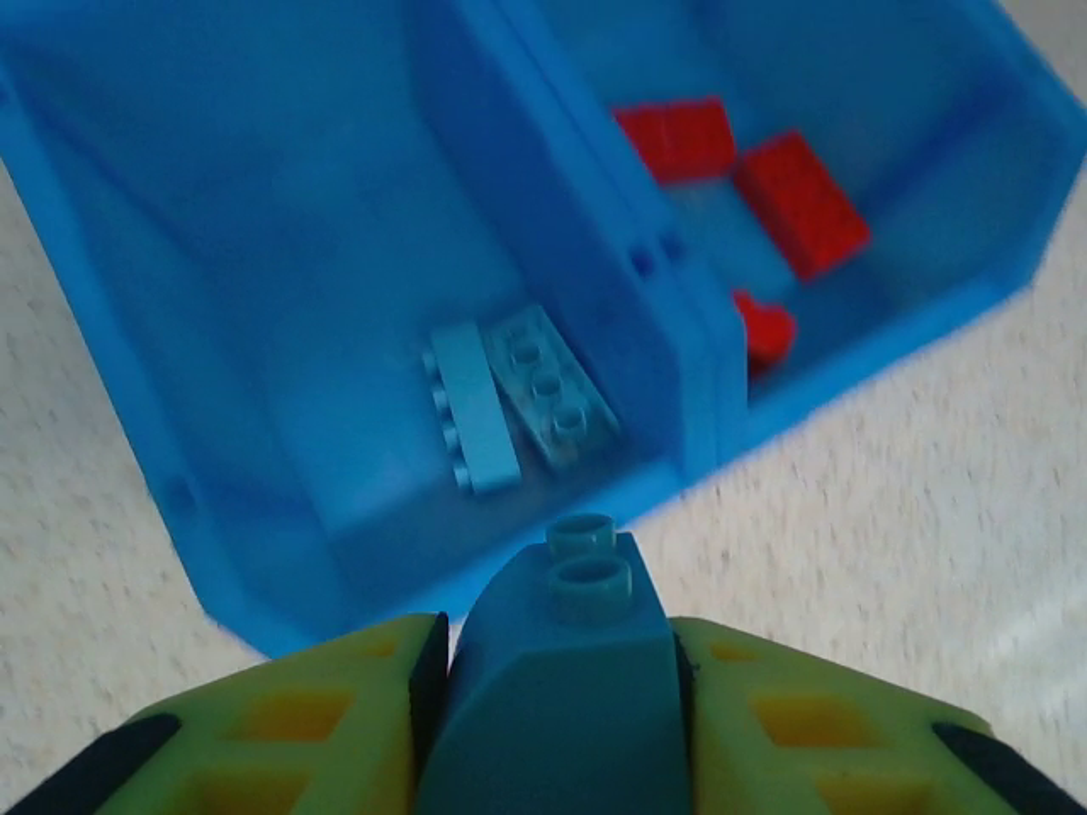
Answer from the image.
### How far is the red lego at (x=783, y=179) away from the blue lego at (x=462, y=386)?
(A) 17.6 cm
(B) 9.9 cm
(A)

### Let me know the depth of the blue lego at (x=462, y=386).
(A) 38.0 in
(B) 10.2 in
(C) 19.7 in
(B)

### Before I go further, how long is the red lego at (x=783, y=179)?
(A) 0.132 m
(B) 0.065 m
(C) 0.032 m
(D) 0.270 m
(B)

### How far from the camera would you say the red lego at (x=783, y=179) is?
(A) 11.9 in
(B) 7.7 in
(A)

